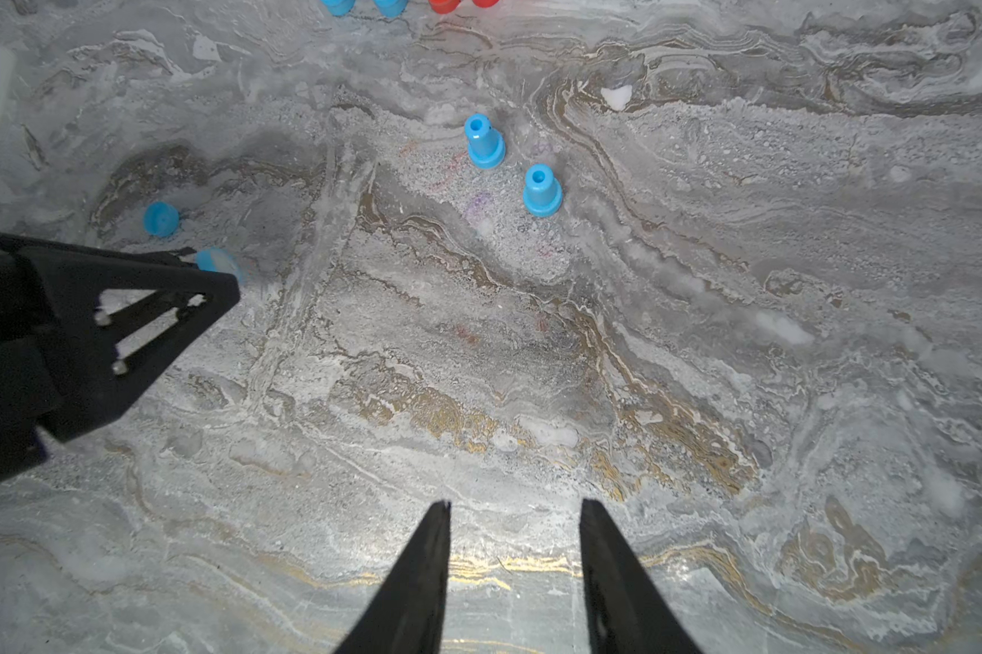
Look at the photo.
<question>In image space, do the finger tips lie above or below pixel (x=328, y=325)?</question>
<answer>below</answer>
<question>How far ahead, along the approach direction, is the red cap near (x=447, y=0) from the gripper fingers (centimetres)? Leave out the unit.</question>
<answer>29.3</answer>
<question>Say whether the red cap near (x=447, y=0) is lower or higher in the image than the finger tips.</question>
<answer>higher</answer>
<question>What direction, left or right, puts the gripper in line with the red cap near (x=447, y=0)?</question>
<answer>left</answer>
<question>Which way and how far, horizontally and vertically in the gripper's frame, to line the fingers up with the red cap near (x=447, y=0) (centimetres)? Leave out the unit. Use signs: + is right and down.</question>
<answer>[-5.8, -15.5]</answer>
